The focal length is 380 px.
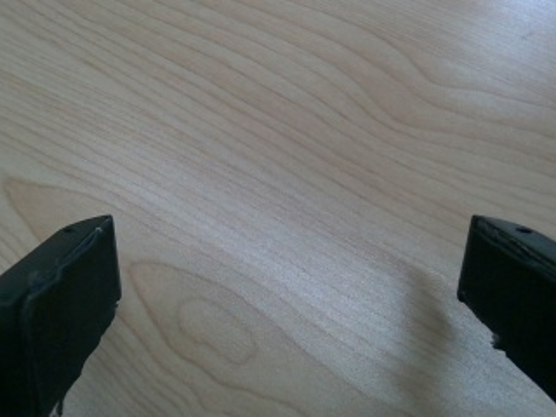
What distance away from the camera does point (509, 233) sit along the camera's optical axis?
7.3 cm

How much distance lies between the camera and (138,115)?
0.455ft

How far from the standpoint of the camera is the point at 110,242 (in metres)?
0.083

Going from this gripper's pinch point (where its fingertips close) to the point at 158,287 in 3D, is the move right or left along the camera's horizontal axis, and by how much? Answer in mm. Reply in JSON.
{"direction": "left", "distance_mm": 37}

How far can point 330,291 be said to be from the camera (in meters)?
0.112

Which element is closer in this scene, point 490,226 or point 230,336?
point 490,226

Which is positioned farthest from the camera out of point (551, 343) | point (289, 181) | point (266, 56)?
point (266, 56)

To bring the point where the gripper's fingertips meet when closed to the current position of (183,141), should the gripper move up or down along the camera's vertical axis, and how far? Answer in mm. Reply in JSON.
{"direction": "up", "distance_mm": 30}

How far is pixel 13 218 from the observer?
118 millimetres

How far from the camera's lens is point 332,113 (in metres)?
0.141

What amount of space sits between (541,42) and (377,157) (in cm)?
9.3

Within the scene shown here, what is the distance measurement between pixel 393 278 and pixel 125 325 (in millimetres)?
79

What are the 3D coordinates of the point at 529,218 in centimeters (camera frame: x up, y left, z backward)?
(-0.3, -8.0, -12.5)

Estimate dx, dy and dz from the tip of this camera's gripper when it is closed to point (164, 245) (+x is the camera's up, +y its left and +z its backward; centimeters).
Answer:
(-0.5, 3.7, -0.3)

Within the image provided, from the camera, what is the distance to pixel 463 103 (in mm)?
145

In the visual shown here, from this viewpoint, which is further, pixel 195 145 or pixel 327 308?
pixel 195 145

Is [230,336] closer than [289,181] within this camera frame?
Yes

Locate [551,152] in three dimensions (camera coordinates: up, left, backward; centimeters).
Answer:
(2.0, -9.5, -13.6)

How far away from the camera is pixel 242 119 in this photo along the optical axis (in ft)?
0.456

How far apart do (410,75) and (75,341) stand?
144 mm

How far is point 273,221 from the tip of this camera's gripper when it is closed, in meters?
0.009

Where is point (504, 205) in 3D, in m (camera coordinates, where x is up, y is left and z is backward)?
(0.001, -0.073, -0.126)

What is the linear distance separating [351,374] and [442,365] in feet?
0.081

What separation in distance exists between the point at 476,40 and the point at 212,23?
4.37 inches

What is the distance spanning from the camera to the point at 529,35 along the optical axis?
0.532 ft

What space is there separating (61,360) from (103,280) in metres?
0.020

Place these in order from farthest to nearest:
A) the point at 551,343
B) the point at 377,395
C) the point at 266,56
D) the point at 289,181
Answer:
1. the point at 266,56
2. the point at 289,181
3. the point at 377,395
4. the point at 551,343
